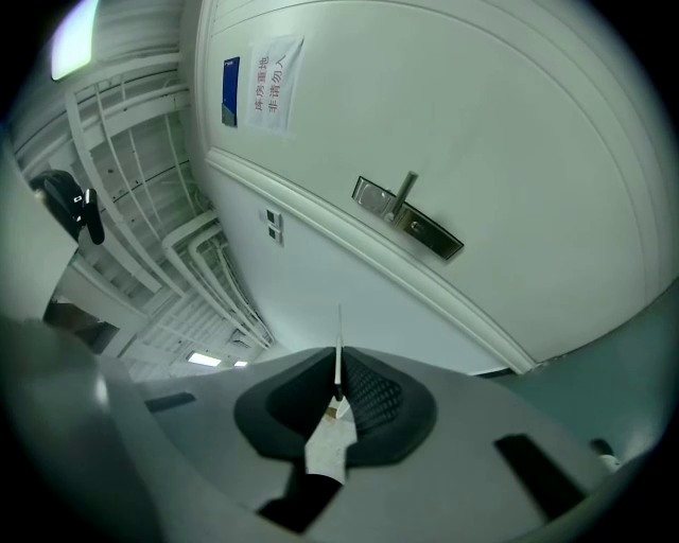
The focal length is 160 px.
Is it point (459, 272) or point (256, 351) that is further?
point (256, 351)

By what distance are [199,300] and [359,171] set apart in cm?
256.5

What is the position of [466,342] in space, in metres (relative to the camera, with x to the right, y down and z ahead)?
(0.545, 0.314, 0.557)

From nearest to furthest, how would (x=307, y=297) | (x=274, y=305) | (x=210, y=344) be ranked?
1. (x=307, y=297)
2. (x=274, y=305)
3. (x=210, y=344)

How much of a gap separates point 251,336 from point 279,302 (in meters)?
2.42

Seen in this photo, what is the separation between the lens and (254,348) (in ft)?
12.88

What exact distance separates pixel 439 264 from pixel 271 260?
3.300 ft

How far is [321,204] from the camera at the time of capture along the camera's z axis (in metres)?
0.53

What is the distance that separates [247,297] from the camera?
259.7 cm

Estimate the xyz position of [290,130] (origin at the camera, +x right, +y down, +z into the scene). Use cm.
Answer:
(-15.8, -43.3, 39.4)

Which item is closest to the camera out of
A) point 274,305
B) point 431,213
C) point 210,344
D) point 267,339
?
point 431,213

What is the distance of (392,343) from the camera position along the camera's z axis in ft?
2.94

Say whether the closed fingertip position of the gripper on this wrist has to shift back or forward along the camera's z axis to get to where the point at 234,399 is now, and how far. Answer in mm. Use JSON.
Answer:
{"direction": "back", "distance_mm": 64}

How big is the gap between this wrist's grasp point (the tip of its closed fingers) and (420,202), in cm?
39.8

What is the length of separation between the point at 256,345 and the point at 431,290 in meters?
4.78

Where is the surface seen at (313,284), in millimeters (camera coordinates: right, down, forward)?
(-164, 90, 947)

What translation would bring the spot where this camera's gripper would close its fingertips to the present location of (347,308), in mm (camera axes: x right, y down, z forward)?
(45, 168, 802)

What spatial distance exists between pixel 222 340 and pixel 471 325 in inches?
157.70

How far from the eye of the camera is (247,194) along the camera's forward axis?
721 mm

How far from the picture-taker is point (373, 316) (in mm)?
814

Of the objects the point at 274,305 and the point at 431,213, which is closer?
the point at 431,213

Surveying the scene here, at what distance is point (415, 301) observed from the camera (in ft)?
1.91

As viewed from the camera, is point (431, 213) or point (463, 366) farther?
point (463, 366)

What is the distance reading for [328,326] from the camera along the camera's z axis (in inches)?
50.27

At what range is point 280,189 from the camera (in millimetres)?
570

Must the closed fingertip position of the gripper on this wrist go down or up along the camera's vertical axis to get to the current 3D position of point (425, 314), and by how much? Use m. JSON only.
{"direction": "down", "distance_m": 0.128}

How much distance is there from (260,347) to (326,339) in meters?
3.62
